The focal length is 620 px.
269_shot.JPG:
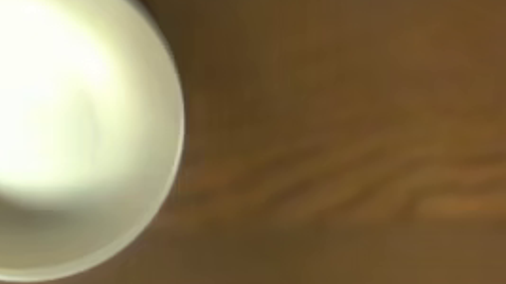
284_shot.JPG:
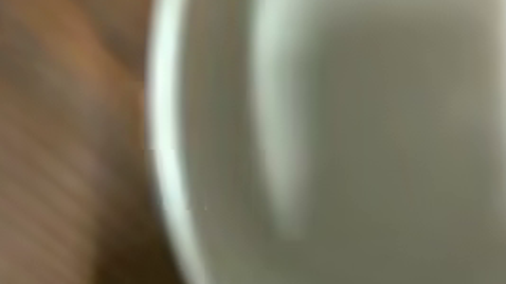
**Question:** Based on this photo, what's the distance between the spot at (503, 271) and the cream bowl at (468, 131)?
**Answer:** 1.7 inches

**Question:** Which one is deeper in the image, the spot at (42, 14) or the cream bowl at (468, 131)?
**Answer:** the cream bowl at (468, 131)

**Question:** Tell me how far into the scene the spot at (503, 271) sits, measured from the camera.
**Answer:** 7.6 inches

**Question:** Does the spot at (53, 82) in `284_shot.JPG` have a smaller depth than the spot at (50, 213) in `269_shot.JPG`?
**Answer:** yes

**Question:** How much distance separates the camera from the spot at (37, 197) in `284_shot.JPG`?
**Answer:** 5.8 inches

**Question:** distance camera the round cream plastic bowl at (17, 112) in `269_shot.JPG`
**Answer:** 14.2 inches

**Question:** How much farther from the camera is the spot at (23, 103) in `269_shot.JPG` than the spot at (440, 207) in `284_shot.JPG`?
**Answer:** 6.6 inches

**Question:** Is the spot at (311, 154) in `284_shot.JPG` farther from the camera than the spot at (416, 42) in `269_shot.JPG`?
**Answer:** no

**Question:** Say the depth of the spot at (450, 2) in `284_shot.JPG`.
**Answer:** 7.8 inches

